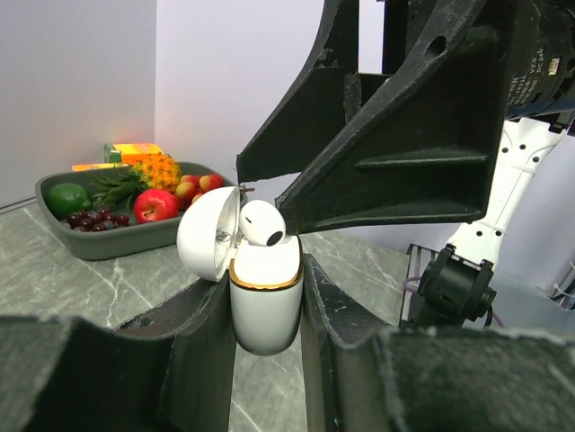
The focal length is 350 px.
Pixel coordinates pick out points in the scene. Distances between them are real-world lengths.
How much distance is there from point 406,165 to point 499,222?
38.4cm

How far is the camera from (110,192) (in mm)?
666

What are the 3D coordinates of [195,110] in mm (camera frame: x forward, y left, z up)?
(871, 226, 268)

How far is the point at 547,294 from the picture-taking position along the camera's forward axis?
700 millimetres

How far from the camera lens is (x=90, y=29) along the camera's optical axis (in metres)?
0.699

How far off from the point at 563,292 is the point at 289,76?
697 mm

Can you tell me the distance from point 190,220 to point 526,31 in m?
0.119

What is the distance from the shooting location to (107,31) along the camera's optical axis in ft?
2.398

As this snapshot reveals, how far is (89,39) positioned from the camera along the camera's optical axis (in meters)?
0.705

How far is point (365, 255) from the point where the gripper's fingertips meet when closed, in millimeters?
601

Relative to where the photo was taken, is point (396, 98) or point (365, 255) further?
point (365, 255)

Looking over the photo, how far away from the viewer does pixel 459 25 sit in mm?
106

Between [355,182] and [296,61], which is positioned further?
[296,61]

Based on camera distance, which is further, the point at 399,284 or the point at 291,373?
the point at 399,284

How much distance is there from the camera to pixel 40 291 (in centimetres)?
48.5

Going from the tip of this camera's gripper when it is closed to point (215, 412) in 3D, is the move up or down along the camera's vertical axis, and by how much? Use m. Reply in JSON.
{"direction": "down", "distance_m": 0.034}

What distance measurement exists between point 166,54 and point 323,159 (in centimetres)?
86.5

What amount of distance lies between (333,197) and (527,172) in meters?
0.418

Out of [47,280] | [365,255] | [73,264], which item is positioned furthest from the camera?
[365,255]

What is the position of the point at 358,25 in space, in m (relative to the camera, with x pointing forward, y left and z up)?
(0.186, -0.038, 0.102)

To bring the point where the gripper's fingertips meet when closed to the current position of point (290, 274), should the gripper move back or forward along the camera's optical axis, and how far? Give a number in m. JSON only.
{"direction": "back", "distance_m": 0.048}

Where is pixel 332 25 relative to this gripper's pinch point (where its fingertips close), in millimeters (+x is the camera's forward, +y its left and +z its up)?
(31, -30, 117)

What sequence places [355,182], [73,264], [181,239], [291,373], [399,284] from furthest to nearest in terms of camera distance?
[399,284] > [73,264] > [291,373] > [355,182] > [181,239]

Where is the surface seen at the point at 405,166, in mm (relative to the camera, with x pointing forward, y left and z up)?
(129, -44, 19)

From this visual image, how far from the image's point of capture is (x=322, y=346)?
6.2 cm

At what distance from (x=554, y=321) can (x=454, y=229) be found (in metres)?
0.238

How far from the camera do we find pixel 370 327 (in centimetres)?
7.5
